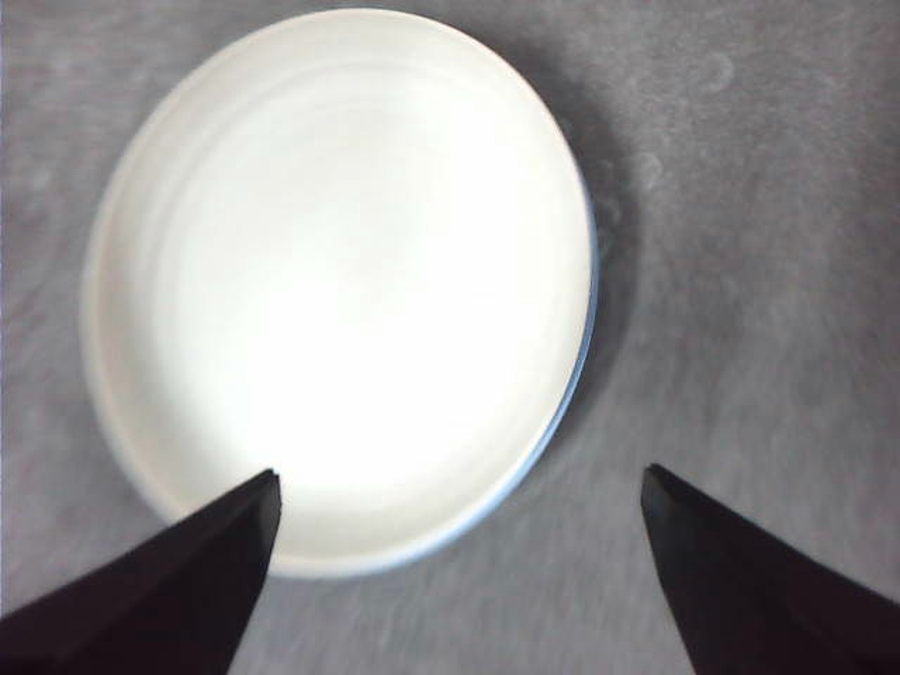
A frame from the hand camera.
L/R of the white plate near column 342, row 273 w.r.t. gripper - left
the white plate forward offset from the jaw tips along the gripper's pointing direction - 5.9 inches
